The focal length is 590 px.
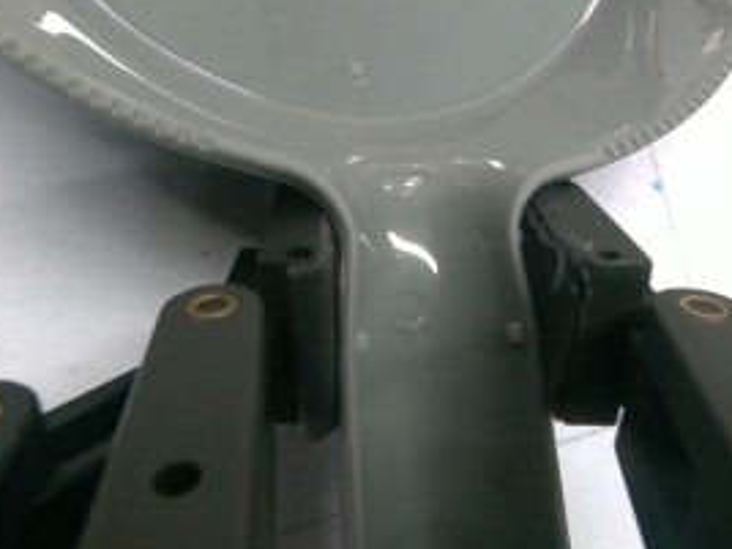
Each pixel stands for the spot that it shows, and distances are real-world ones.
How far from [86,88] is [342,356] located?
0.158 feet

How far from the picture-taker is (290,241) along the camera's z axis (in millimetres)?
78

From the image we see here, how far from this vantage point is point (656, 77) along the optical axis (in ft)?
0.344

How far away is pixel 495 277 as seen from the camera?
3.43 inches

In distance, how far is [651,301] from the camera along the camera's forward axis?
0.074 m

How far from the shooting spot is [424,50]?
11.5 cm

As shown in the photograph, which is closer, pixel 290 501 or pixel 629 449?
pixel 629 449

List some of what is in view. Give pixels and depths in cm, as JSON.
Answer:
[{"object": "grey handle", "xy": [441, 356], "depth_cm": 8.3}]

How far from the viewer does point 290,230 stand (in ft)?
0.266

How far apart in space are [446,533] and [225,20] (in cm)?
9.2

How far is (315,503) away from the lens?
0.343 feet

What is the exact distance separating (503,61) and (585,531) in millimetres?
96

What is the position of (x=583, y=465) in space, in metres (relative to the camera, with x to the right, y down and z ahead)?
(0.045, 0.039, 0.120)

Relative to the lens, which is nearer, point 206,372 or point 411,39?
point 206,372

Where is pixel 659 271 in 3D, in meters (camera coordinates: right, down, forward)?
(0.067, -0.001, 0.132)

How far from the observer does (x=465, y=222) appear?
90 millimetres

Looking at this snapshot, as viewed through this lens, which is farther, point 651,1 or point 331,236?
point 651,1

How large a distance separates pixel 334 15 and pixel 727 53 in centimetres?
7.3
